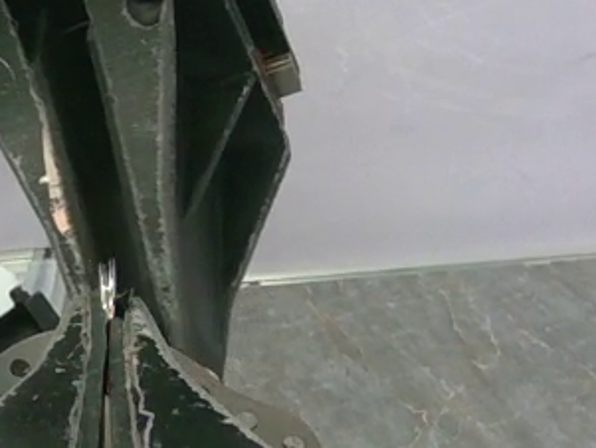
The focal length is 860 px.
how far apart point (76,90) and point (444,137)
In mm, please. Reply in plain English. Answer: Somewhere around 642 mm.
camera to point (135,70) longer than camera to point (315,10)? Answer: Nope.
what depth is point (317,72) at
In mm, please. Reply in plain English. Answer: Close to 744 mm.
